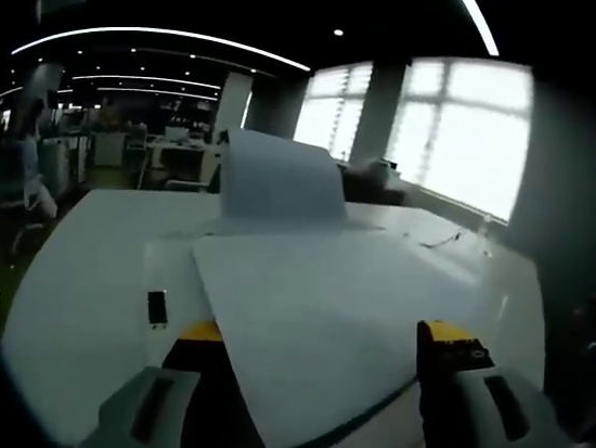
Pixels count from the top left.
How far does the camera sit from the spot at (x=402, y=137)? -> Roughly 253.6 cm.
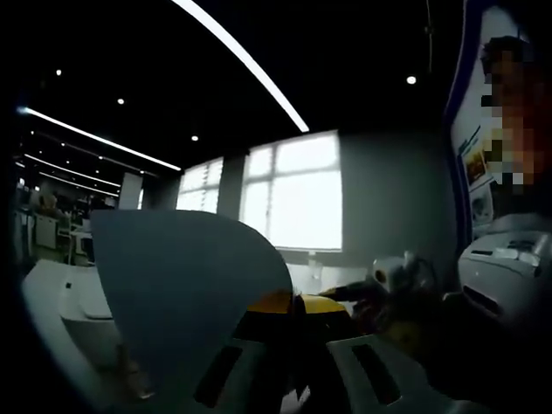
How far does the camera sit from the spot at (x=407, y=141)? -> Roughly 185.5 cm.
